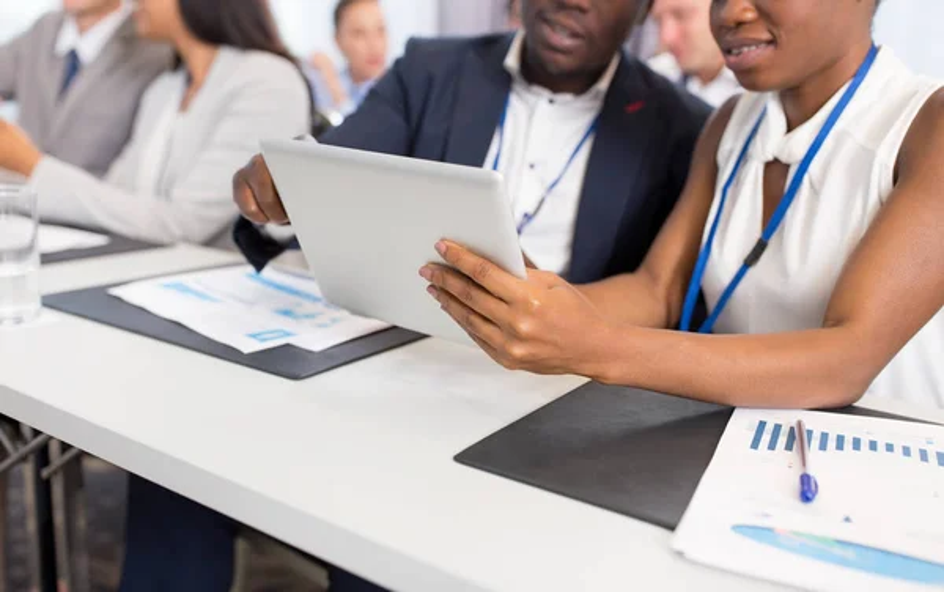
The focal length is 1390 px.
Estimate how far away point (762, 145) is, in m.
1.448
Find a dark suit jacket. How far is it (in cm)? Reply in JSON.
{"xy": [468, 120], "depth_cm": 179.5}
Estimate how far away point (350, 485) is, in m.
1.055
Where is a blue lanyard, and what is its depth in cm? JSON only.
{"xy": [778, 211], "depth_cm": 140.3}
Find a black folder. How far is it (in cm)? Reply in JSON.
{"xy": [614, 449], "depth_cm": 112.3}
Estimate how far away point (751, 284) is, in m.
1.437
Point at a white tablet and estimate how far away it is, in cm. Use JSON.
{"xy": [389, 225], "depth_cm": 119.8}
